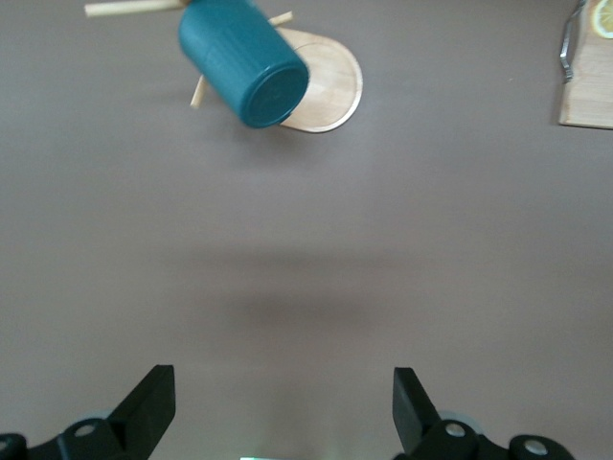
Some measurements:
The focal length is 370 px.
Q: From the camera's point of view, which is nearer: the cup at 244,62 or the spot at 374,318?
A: The cup at 244,62
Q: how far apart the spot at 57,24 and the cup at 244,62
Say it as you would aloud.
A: Forty-three centimetres
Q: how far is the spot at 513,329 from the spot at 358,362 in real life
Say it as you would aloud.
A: Twenty-seven centimetres
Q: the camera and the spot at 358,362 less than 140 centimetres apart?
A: Yes
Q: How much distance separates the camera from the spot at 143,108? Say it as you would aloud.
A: Fifty-six centimetres
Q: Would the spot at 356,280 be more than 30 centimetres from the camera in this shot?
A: Yes
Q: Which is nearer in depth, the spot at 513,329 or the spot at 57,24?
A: The spot at 57,24
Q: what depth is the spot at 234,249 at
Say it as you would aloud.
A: Sixty centimetres
